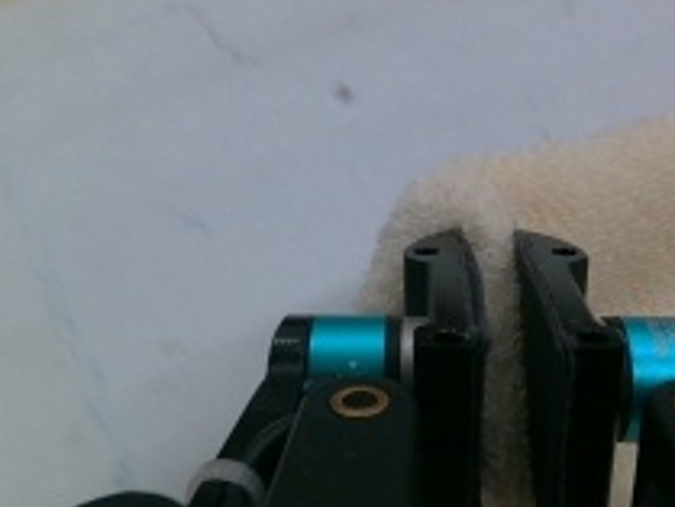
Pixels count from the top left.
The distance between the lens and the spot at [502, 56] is 21.2 cm.
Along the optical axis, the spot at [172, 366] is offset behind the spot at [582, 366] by 8.3 cm.
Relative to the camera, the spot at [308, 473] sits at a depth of 6.2 cm.
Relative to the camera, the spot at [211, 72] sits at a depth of 21.5 cm.
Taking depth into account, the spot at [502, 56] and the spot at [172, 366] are 13.3 cm apart.
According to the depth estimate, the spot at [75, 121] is 20.6 cm from the camera.
